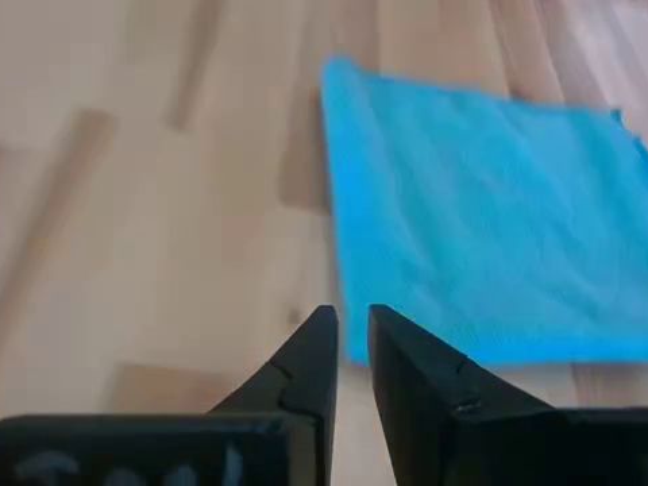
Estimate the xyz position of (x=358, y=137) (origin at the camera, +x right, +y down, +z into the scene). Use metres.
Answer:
(0.015, -0.047, 0.198)

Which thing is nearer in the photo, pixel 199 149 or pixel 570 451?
pixel 570 451

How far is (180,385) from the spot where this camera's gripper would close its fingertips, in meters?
0.068

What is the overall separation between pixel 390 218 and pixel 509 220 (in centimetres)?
6.2

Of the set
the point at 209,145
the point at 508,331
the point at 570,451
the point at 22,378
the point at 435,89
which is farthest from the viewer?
the point at 435,89

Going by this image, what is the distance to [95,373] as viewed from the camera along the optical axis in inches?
5.33

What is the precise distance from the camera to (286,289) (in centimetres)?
16.9

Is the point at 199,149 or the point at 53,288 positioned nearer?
the point at 53,288

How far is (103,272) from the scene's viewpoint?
151mm

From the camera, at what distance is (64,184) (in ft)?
0.536

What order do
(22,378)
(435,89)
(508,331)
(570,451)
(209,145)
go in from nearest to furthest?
(570,451)
(22,378)
(508,331)
(209,145)
(435,89)

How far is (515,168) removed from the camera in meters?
0.221

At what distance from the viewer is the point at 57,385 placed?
0.429 feet

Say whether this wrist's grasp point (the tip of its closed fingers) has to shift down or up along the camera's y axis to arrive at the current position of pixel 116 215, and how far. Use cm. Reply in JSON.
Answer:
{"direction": "up", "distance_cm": 3.0}

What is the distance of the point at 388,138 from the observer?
0.677ft

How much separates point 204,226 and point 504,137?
0.523ft

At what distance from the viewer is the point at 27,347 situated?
133mm

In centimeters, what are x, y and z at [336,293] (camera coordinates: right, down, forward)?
(0.5, 2.0, 17.5)

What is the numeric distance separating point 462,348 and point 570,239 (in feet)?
0.301

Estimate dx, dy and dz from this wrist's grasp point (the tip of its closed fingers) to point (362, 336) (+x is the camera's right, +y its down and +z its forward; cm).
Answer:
(0.7, 1.4, 4.8)

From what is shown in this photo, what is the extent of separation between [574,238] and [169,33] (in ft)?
0.728

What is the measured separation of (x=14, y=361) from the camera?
130mm

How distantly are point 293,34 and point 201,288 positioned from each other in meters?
0.163

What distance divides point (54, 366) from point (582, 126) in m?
0.282

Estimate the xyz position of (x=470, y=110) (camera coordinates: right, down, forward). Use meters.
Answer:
(0.077, -0.070, 0.233)

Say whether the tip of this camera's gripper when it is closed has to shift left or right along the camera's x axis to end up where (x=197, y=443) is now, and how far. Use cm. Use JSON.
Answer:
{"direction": "left", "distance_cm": 1.7}

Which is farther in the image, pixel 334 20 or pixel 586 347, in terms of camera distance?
pixel 334 20
